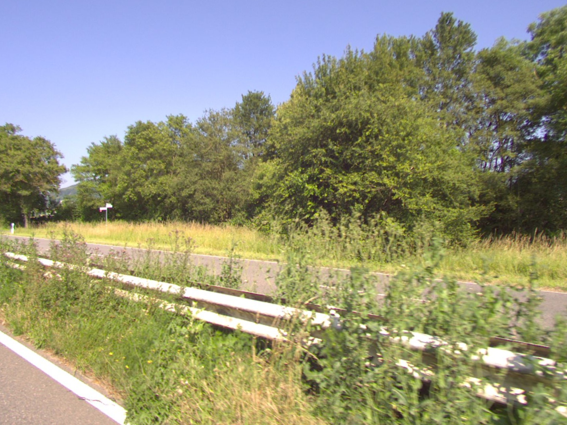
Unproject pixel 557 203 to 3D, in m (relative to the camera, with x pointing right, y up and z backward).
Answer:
(16.36, 0.55, -24.47)

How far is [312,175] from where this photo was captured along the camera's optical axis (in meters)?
16.6

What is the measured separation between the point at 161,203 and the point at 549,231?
34500 mm

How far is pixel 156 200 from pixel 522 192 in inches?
1332

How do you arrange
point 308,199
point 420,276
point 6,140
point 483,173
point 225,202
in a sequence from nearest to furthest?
point 420,276
point 483,173
point 308,199
point 225,202
point 6,140

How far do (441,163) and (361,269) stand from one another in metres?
4.48

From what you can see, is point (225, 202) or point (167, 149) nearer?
point (225, 202)

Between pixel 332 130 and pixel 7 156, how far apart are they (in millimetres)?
46381

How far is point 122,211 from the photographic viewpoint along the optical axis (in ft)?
166

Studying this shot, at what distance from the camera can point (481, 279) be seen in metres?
10.4

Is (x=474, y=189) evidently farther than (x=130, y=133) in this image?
No

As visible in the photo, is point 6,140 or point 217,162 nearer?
point 217,162

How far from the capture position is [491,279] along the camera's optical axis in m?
10.3

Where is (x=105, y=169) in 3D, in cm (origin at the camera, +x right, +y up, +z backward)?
(-2175, 512, -4733)

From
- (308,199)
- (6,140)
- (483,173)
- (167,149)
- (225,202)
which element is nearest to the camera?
(483,173)

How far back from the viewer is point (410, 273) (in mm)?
11574

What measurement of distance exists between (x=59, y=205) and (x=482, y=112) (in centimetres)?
6322

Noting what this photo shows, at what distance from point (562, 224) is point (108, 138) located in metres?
47.2

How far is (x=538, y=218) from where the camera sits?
22.8 meters

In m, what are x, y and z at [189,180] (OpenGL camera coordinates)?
(-8.52, 2.83, -35.10)

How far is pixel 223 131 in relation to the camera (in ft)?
123

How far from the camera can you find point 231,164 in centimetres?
3802

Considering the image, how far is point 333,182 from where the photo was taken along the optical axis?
15.7 meters
